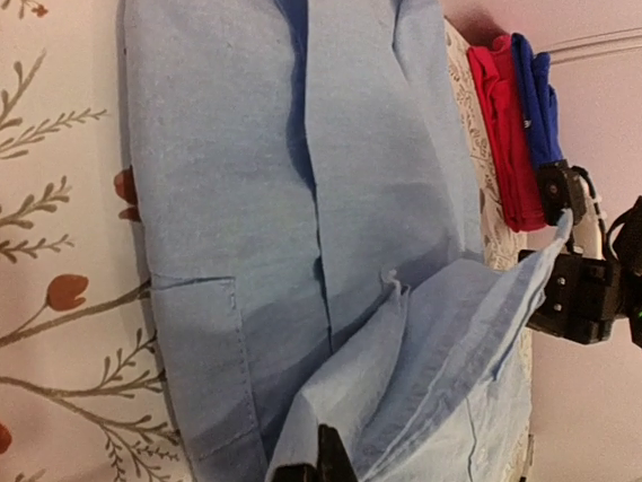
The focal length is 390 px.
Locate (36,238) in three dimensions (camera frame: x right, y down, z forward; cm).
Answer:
(-6.4, -0.1, 7.1)

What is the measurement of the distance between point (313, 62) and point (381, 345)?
112 mm

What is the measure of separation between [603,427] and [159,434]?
0.832m

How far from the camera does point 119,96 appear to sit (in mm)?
89

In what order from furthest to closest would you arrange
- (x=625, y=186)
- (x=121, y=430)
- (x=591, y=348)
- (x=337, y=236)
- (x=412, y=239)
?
(x=591, y=348) > (x=625, y=186) > (x=412, y=239) > (x=337, y=236) > (x=121, y=430)

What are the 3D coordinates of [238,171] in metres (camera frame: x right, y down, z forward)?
(-0.025, -0.021, 0.114)

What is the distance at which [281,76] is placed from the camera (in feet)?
0.426

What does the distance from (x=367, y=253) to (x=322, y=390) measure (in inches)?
2.50

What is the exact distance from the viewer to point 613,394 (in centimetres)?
54.9

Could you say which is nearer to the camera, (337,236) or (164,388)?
(164,388)

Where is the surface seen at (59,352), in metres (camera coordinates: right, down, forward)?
(-0.060, 0.026, 0.072)

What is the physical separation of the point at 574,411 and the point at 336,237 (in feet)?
2.485

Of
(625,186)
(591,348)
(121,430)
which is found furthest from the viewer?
(591,348)

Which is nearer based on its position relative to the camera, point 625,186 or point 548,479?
point 625,186

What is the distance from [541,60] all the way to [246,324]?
1.414ft

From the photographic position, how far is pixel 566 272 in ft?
0.874

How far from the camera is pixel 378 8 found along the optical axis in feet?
0.635

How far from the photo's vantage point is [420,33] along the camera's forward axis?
23.5cm

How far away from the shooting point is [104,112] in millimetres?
86

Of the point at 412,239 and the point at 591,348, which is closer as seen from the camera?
the point at 412,239

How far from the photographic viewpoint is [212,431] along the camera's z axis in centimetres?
9.8

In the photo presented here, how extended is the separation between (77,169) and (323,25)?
0.372ft

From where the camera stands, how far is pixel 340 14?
0.501ft
